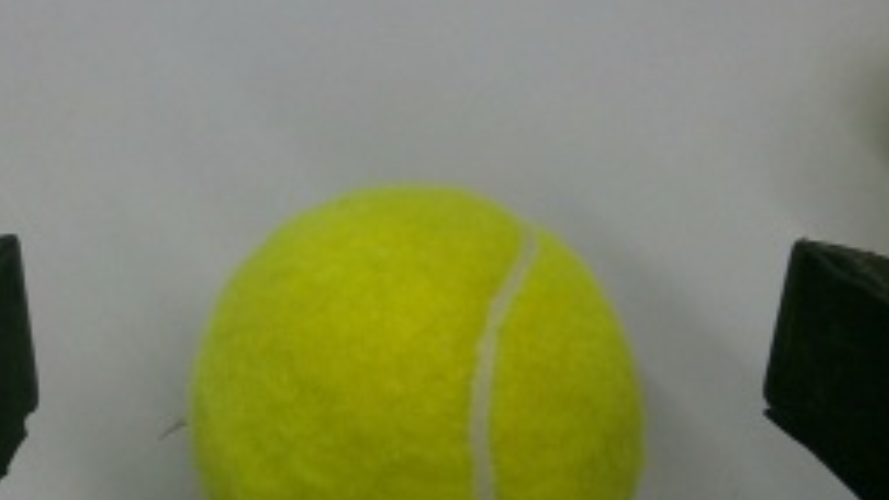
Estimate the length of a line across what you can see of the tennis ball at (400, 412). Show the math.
Actual size ≈ 5.9 cm
Opposite edges: (190, 412), (638, 412)
Size in pixels = 638 − 190 = 448 px
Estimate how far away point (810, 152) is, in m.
0.178
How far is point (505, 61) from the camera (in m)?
0.193
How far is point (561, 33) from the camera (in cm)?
19.6
